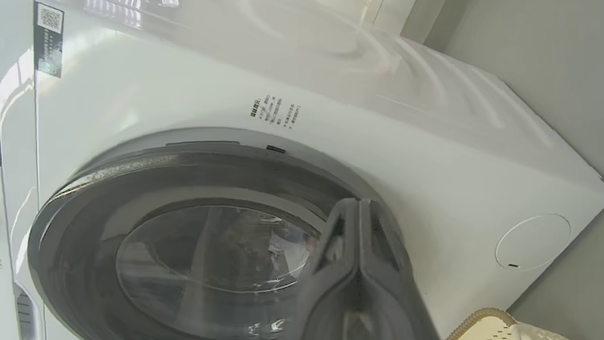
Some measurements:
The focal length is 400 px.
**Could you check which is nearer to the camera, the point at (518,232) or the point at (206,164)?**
the point at (206,164)

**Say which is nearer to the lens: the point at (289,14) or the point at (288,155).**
the point at (288,155)

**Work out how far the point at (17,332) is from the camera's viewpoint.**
approximately 24.6 inches

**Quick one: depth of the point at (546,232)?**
approximately 18.4 inches

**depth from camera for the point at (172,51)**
approximately 14.2 inches

